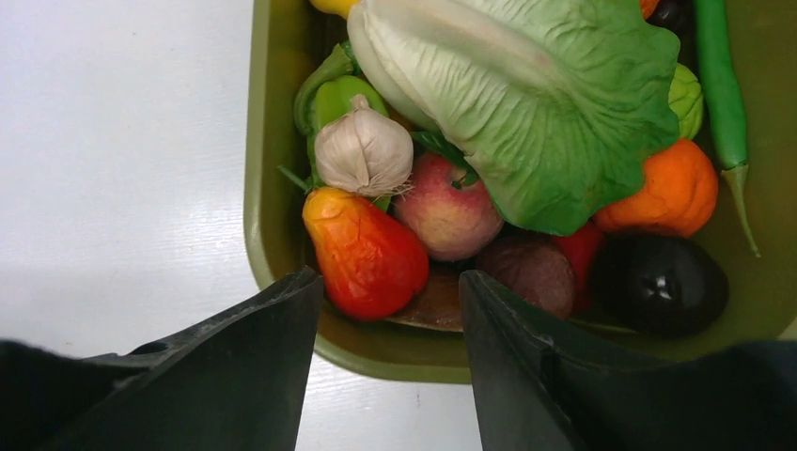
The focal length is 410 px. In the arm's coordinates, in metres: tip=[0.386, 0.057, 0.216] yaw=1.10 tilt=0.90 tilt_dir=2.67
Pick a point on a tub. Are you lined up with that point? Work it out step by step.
Tub: at (266, 140)
Where the gripper would land if lowered straight down: (388, 263)
Gap right in the image ≈ -0.058 m
Gap up in the image ≈ 0.058 m
Image right, in the arm's axes = (cos(yaw), sin(yaw)) = (cos(1.10), sin(1.10)) = (0.454, 0.891)
Image up, in the arm's axes = (-sin(yaw), cos(yaw)) = (-0.891, 0.454)
Move = gap right · image right + gap up · image up = -0.058 · (0.454, 0.891) + 0.058 · (-0.891, 0.454) = (-0.078, -0.025) m
Target = tip + move = (0.386, 0.057) + (-0.078, -0.025) = (0.308, 0.032) m
Distance to move = √((-0.078)² + (-0.025)²) = 0.082 m
Lined up (within 0.02 m)? 0.082 ≥ 0.02, so no
